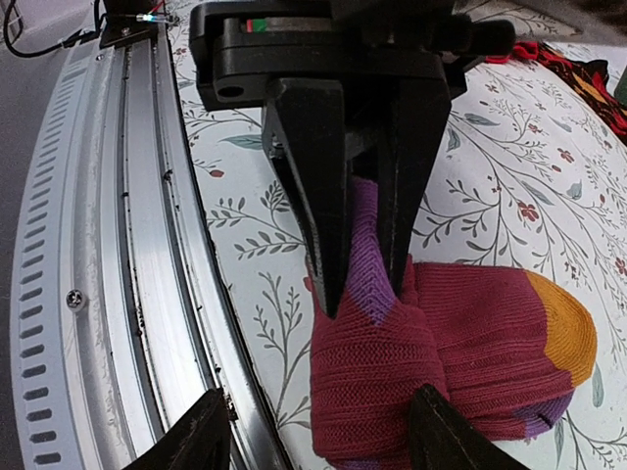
Q1. Camera-to-point (575, 298) range in inches? Answer in a sentence.
A1. From the viewpoint of this photo, point (575, 298) is 5.4 inches away.

Q2. Camera-to-point (463, 379) range in inches? Answer in a sentence.
A2. In camera coordinates, point (463, 379) has a depth of 4.4 inches.

Q3. Depth check: which is nearer the camera, point (546, 332) or point (440, 30)? Answer in a sentence.
A3. In the depth comparison of point (546, 332) and point (440, 30), the closer one is point (440, 30).

Q4. Next, the distance between point (463, 379) and point (440, 30). I need it in inches. Answer in a sentence.
A4. A string stretched from point (463, 379) to point (440, 30) would measure 4.9 inches.

Q5. Compared with point (411, 325), is point (551, 273) farther from the camera?
A5. Yes.

Q6. How far from the camera would you say point (52, 405) is in inches? Answer in a sentence.
A6. Point (52, 405) sits 4.2 inches from the camera.

